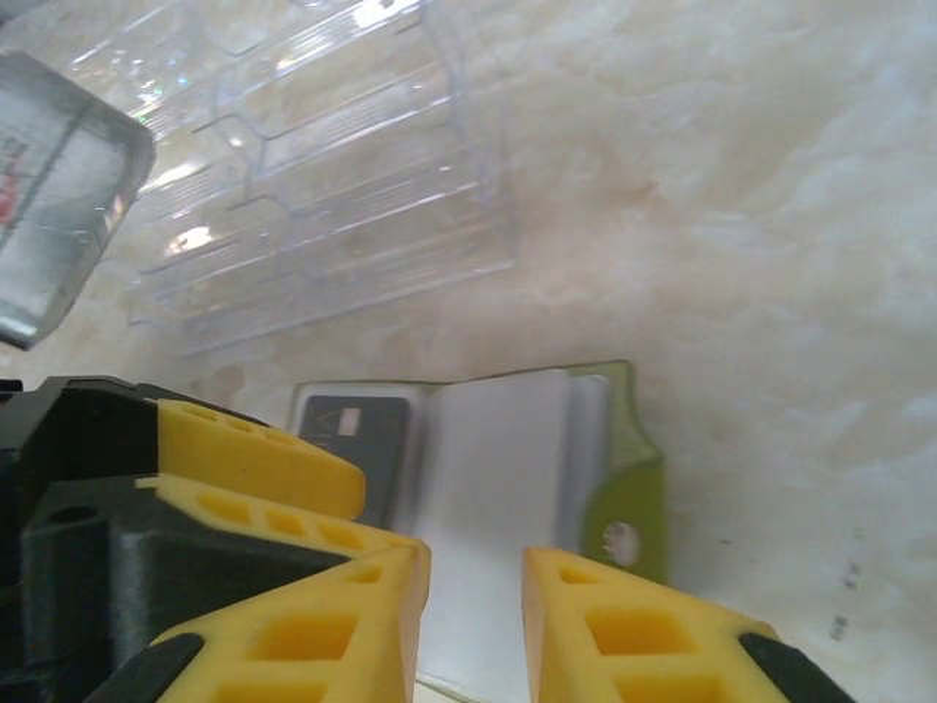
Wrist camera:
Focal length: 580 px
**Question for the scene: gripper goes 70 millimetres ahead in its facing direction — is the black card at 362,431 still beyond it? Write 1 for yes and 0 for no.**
1

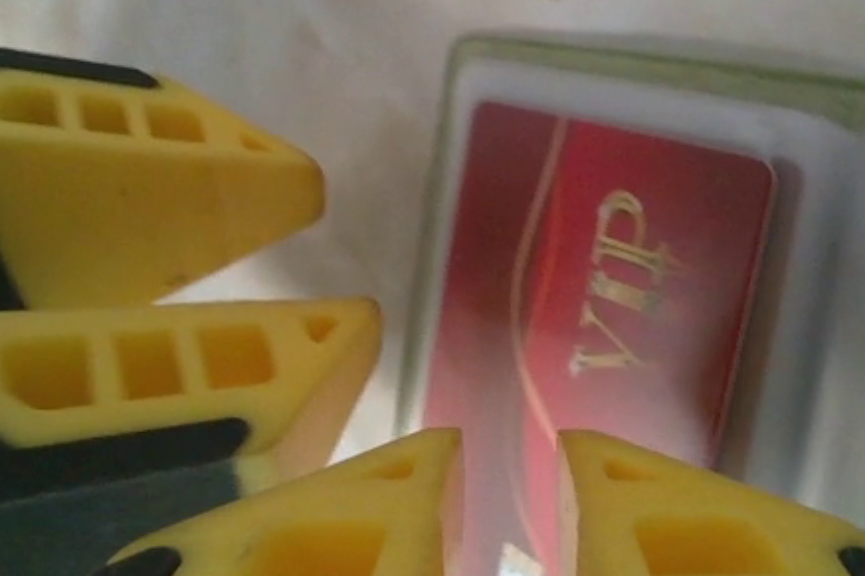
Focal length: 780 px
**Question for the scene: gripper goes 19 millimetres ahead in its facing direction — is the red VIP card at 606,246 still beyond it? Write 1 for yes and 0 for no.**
1

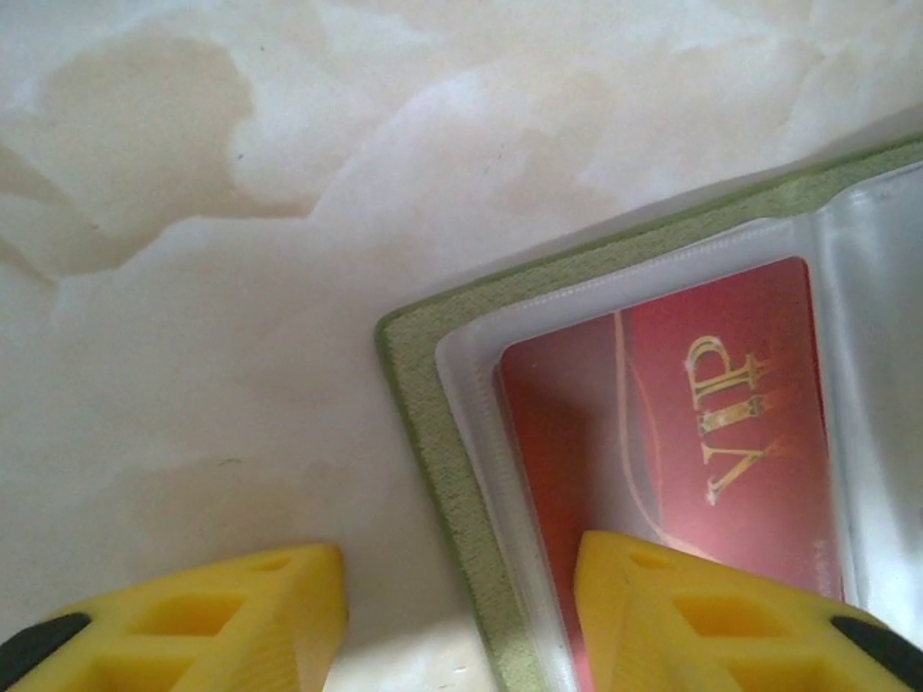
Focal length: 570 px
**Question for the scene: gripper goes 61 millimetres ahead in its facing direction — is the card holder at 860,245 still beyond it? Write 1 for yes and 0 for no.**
0

